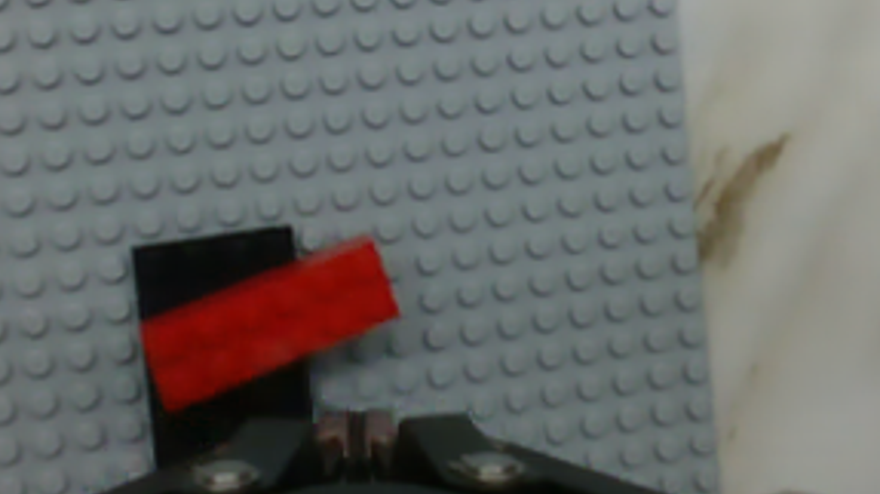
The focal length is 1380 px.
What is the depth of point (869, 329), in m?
0.313
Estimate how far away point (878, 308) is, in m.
0.313
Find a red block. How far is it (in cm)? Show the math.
Location: (302, 308)
Edge pixels: (151, 370), (384, 275)
Apparent size = sqrt((384 - 151)^2 + (370 - 275)^2) = 252 px
True size: about 4.8 cm
Distance from the camera = focal length * true size / apparent size = 1380 * 4.8 / 252 = 26.3 cm
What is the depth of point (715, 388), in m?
0.306
